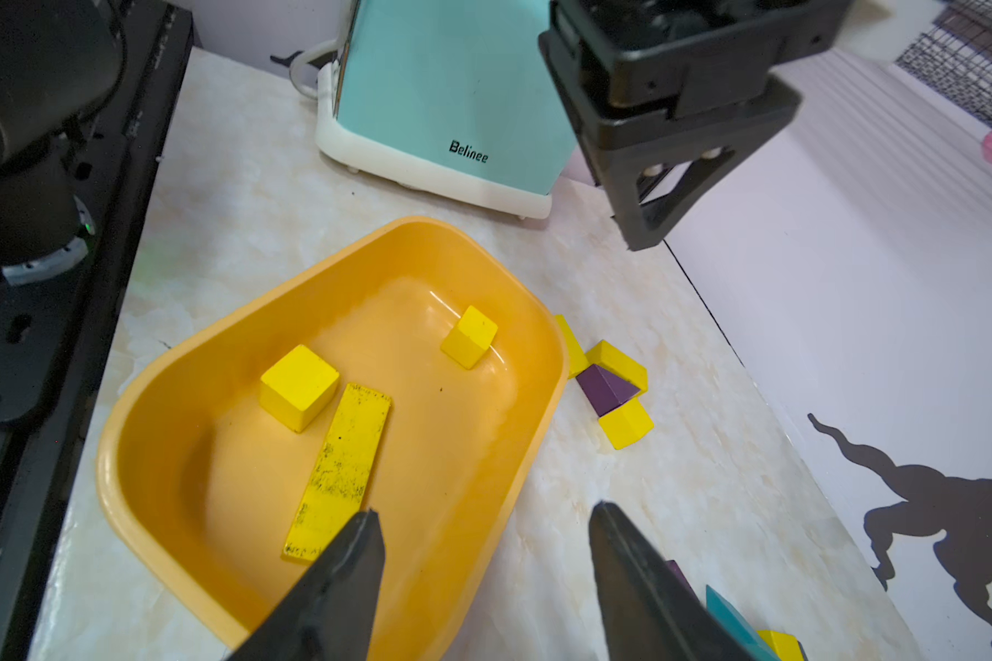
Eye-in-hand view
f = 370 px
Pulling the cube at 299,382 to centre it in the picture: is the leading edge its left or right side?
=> Right.
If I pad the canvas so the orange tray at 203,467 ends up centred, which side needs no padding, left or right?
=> Right.
